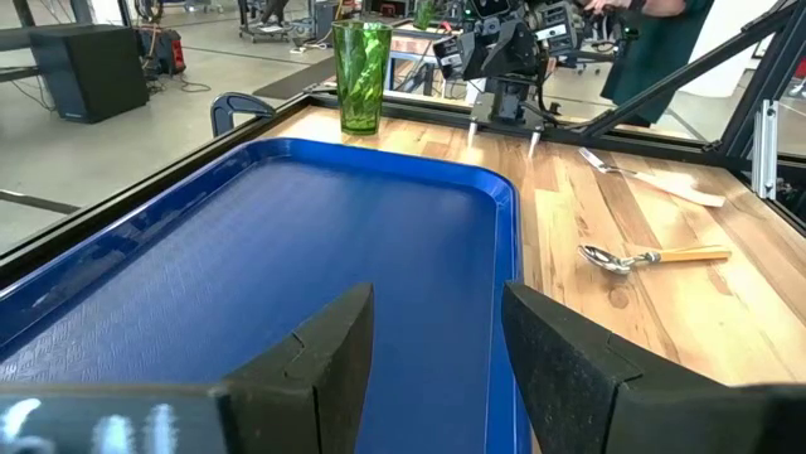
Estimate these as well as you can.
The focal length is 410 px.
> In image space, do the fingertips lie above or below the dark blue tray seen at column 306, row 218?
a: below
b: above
a
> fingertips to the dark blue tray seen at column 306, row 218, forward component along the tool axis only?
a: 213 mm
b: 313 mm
b
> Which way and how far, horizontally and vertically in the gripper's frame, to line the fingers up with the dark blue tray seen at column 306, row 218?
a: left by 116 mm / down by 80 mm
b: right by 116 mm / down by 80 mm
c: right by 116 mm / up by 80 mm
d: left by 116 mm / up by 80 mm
a
